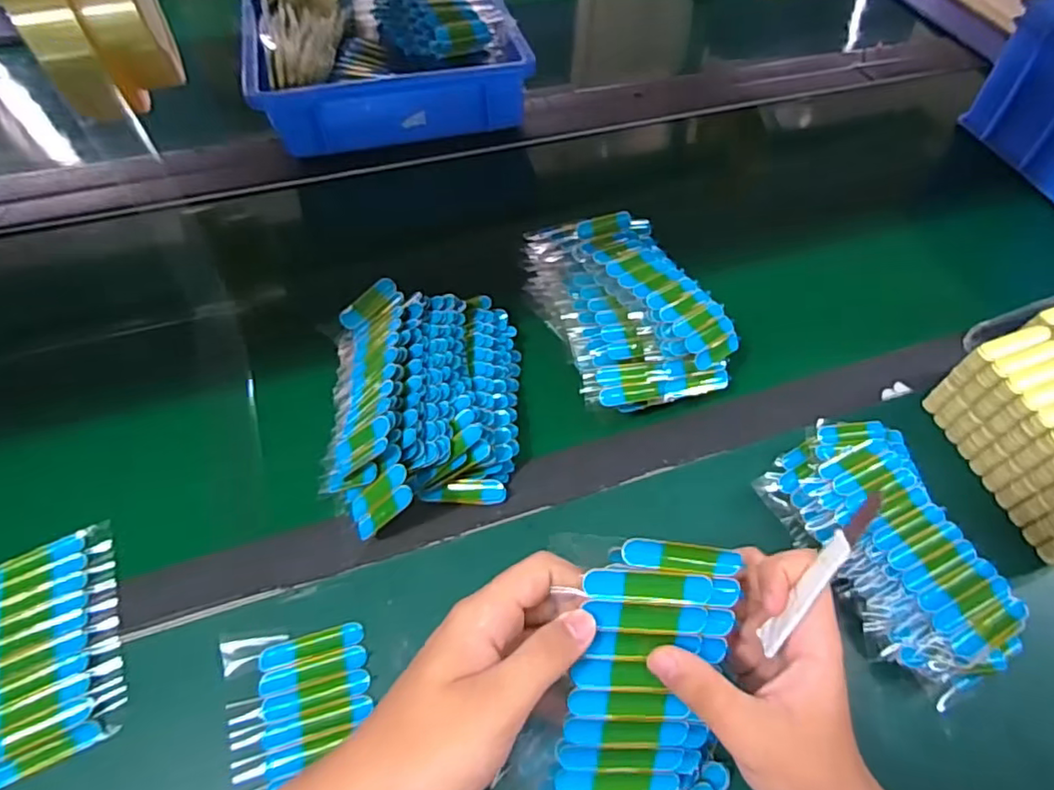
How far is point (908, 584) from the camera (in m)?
0.41
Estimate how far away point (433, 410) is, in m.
0.43
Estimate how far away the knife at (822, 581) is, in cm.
29.3
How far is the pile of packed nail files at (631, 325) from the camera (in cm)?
51.9
